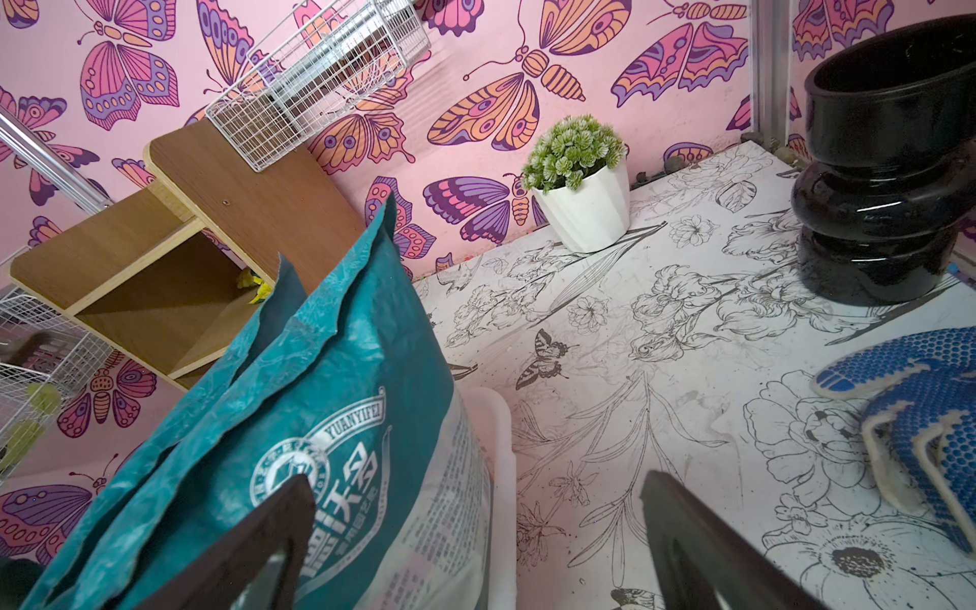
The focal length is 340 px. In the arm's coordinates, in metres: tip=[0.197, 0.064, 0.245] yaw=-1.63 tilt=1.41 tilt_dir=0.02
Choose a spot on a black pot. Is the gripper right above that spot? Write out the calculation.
Black pot: pixel (879, 170)
Going straight down, the gripper lands: below the picture
Gap right in the picture ≈ 0.261 m
Gap up in the picture ≈ 0.203 m
Picture right, in the arm's axes = (cos(yaw), sin(yaw)) = (cos(-1.63), sin(-1.63)) = (-0.059, -0.998)
Picture up, in the arm's axes = (-sin(yaw), cos(yaw)) = (0.998, -0.059)
Move = gap right × picture right + gap up × picture up = 0.261 × (-0.059, -0.998) + 0.203 × (0.998, -0.059) = (0.187, -0.272) m
Goal = tip + move = (0.197, 0.064) + (0.187, -0.272) = (0.384, -0.208) m
Length of the move = √(0.187² + (-0.272)²) = 0.330 m
Lined up (within 0.02 m)? 0.330 ≥ 0.02, so no
